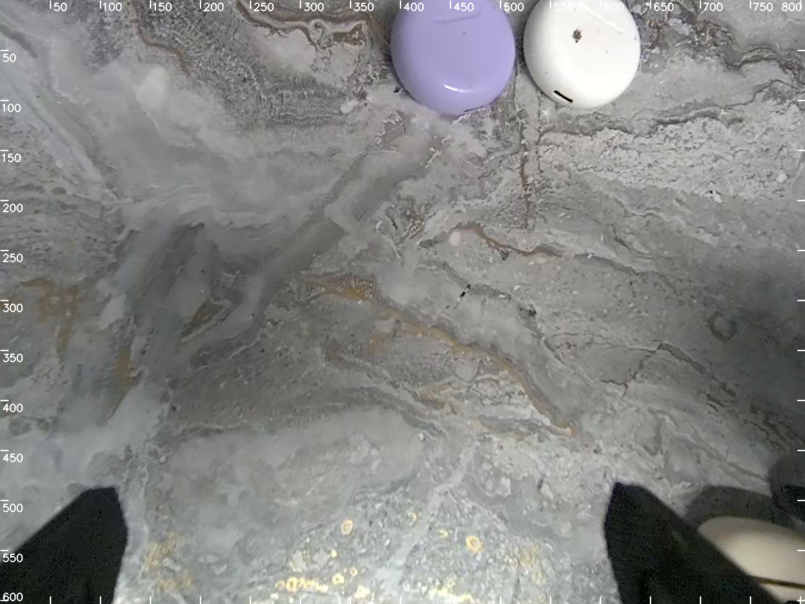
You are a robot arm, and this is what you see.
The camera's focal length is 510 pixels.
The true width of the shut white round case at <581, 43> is 1.9 inches.
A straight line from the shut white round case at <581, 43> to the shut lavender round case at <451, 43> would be 2.2 inches long.
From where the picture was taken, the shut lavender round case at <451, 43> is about 7.6 inches away.
